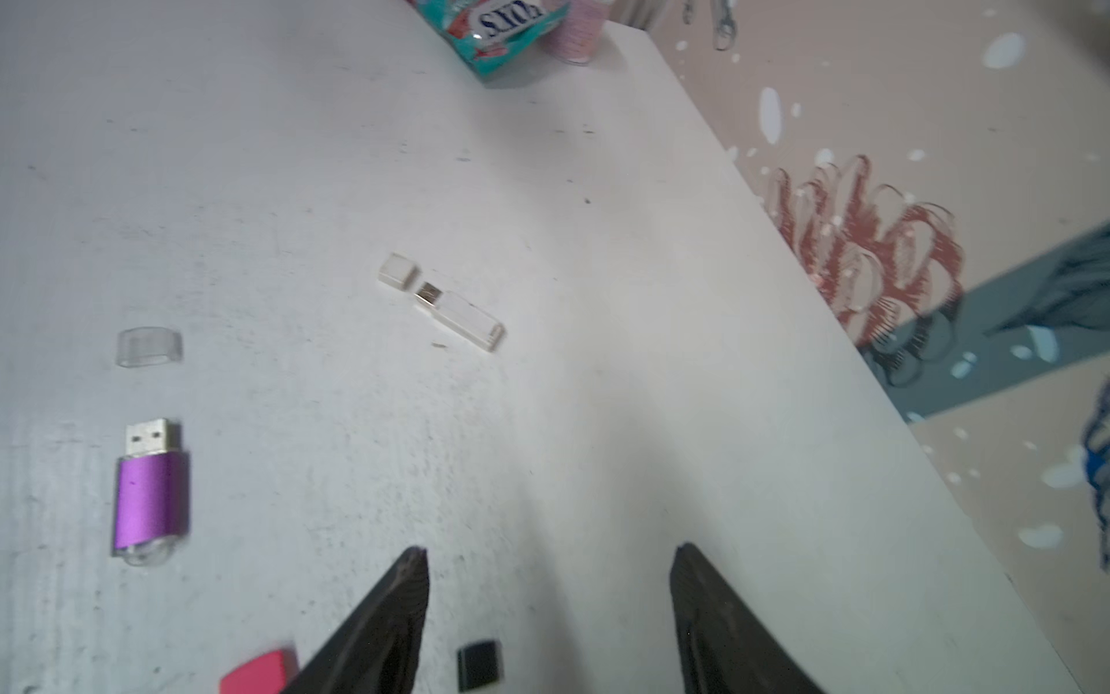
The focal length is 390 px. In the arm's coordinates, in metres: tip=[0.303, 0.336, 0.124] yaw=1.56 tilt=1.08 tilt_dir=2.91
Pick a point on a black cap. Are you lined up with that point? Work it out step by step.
Black cap: at (478, 664)
Going straight down, the gripper lands at: (463, 586)
Gap right in the picture ≈ 0.010 m
Gap up in the picture ≈ -0.028 m
Picture right, in the arm's axes = (cos(yaw), sin(yaw)) = (cos(1.56), sin(1.56)) = (0.011, 1.000)
Picture up, in the arm's axes = (-sin(yaw), cos(yaw)) = (-1.000, 0.011)
Move = gap right × picture right + gap up × picture up = 0.010 × (0.011, 1.000) + (-0.028) × (-1.000, 0.011) = (0.028, 0.010) m
Target = tip + move = (0.303, 0.336) + (0.028, 0.010) = (0.331, 0.346) m
Length of the move = √(0.028² + 0.010²) = 0.030 m
Lined up (within 0.02 m)? 0.030 ≥ 0.02, so no
